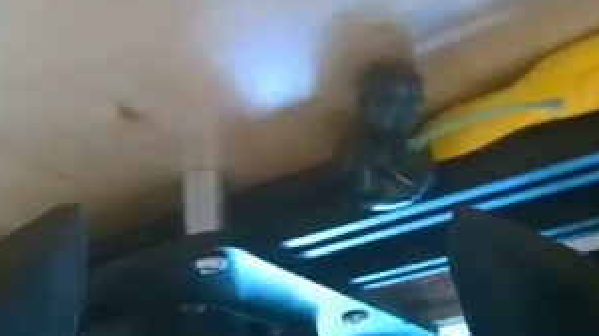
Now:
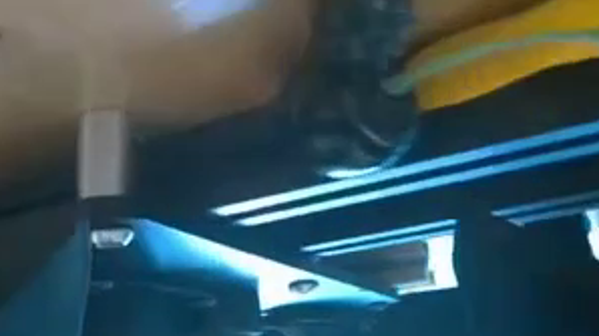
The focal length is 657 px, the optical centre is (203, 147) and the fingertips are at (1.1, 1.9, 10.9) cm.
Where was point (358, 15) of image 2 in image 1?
[386, 96]
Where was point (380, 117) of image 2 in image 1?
[407, 165]
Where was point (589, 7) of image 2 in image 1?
[543, 85]
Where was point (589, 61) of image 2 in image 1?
[550, 121]
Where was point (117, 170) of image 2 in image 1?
[215, 212]
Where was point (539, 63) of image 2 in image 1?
[515, 124]
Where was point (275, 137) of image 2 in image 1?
[331, 183]
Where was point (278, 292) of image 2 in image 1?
[333, 323]
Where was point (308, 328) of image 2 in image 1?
out of view
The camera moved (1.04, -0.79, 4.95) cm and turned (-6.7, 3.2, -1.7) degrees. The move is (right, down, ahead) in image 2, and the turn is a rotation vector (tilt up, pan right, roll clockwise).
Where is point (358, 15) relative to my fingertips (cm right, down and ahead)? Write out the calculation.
Match in image 1: (386, 96)
Lens distortion: small
With the camera's turn undone = (386, 96) rotated by (6.7, -3.2, 1.7) degrees = (352, 24)
Shift in y = 24 - 15 = 9 px, too small to triangulate
Estimated depth: about 9.8 cm
Right of the camera = (x - centre x) * depth / focal length = (358 - 203) * 9.8 / 657 = 2.3 cm
Down from the camera = (y - centre y) * depth / focal length = (15 - 147) * 9.8 / 657 = -2.0 cm
From the fingertips = (right, down, depth) - fingertips = (2.3, -2.0, 9.8) - (1.1, 1.9, 10.9) = (1.2, -3.9, -1.1) cm
Would the fingertips close on that exact spot? no
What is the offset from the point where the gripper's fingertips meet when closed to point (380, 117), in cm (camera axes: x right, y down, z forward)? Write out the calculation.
Match in image 1: (407, 165)
Lens distortion: small
With the camera's turn undone = (407, 165) rotated by (6.7, -3.2, 1.7) degrees = (368, 94)
Shift in y = 94 - 117 = -23 px
Pixels from centre = 94 - 147 = -53 px
Depth = (focal length * move down - pixels from centre * move ahead) / shift = (657 * (-0.79) - (-53) * 4.95) / (-23) = (-519.03 - (-262.35)) / (-23) = -256.68 / (-23) = 11.2 cm
Right of the camera = (x - centre x) * depth / focal length = (380 - 203) * 11.2 / 657 = 3.0 cm
Down from the camera = (y - centre y) * depth / focal length = (117 - 147) * 11.2 / 657 = -0.5 cm
From the fingertips = (right, down, depth) - fingertips = (3.0, -0.5, 11.2) - (1.1, 1.9, 10.9) = (1.9, -2.4, 0.3) cm
Would the fingertips close on that exact spot? no
